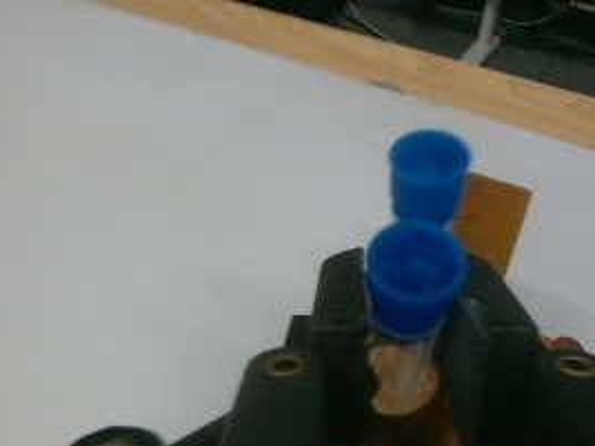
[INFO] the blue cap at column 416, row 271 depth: 8.7 cm
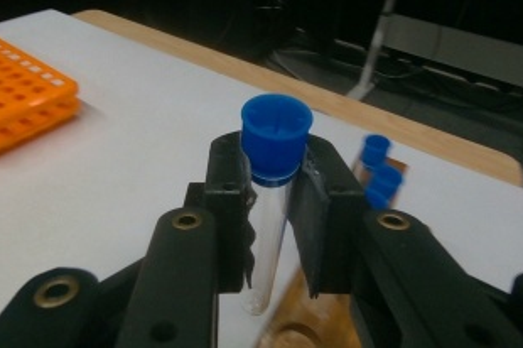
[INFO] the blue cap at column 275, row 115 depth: 8.3 cm
